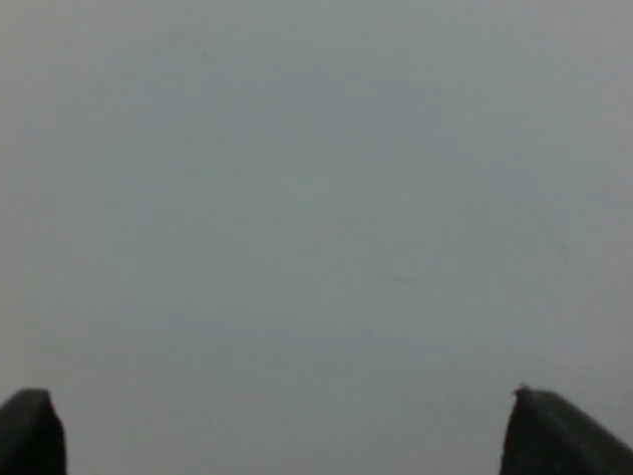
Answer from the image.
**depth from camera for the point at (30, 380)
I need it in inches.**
15.3

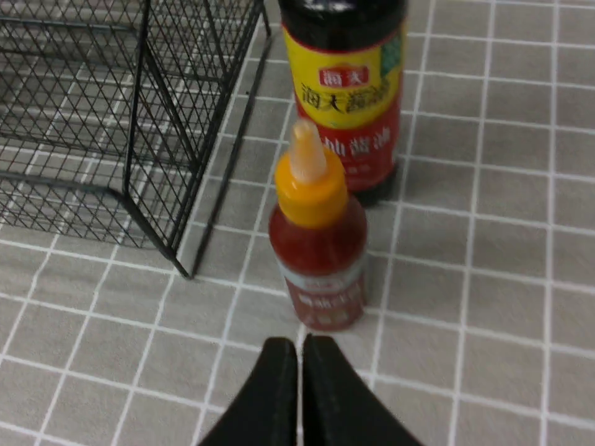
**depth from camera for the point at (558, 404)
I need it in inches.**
12.9

